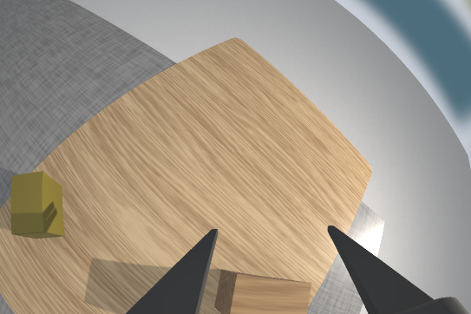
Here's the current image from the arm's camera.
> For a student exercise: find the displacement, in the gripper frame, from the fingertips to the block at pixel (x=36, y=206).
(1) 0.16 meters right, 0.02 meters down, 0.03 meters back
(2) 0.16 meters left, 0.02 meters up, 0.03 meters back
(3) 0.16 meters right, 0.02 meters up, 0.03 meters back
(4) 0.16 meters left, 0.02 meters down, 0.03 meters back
(2) 0.16 meters left, 0.02 meters up, 0.03 meters back
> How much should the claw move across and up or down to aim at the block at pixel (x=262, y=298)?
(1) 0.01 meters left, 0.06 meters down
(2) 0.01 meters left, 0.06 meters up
(1) 0.01 meters left, 0.06 meters down
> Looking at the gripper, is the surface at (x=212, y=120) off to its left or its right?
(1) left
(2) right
(1) left
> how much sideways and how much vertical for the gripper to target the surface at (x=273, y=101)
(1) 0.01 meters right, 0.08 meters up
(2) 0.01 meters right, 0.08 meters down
(1) 0.01 meters right, 0.08 meters up
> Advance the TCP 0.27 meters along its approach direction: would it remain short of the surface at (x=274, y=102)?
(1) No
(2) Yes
(1) No
